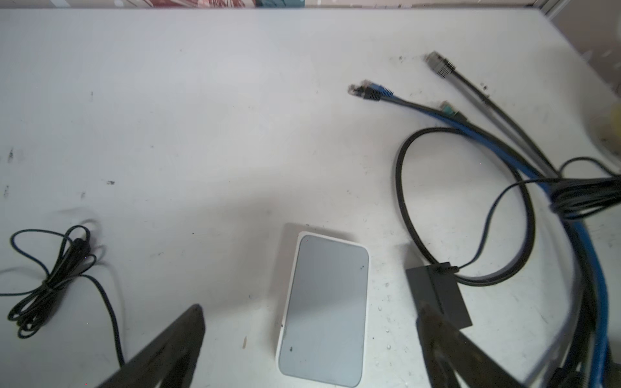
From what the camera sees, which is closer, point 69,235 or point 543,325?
point 69,235

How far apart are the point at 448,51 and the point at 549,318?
0.38 m

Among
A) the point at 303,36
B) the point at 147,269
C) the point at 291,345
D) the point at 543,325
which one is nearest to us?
the point at 291,345

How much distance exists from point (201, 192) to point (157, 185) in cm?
4.4

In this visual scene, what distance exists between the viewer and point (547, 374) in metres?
0.20

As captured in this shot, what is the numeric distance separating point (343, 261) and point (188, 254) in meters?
0.14

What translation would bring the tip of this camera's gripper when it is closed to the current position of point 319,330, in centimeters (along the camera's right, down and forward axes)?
(0.9, 5.6, 8.1)

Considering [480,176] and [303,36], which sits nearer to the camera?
[480,176]

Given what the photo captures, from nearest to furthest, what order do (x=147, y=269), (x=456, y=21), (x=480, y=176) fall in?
(x=147, y=269) < (x=480, y=176) < (x=456, y=21)

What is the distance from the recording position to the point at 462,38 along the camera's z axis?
1.295 feet

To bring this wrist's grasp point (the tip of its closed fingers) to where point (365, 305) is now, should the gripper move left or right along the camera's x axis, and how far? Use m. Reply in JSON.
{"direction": "right", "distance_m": 0.050}

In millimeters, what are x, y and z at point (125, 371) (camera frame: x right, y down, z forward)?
(-52, 49, 62)

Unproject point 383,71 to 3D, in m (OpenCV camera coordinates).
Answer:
(0.114, -0.168, 0.332)

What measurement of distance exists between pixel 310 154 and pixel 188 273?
166mm

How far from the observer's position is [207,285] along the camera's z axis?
194 mm

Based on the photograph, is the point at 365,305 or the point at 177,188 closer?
the point at 365,305

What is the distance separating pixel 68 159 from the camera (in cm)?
22.0

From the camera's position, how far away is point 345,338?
0.18m

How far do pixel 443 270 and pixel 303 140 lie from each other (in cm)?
18.9

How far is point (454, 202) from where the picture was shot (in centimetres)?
26.0

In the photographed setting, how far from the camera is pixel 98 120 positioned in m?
0.24

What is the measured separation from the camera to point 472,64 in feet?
1.21

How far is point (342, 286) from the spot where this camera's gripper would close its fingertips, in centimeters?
10.4

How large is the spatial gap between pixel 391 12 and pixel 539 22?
33.9cm

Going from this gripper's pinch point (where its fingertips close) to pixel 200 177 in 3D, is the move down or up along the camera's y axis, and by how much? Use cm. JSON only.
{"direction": "up", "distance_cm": 6.3}

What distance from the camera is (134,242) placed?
19.9cm

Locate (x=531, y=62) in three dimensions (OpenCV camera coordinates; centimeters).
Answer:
(40.5, -21.5, 39.5)
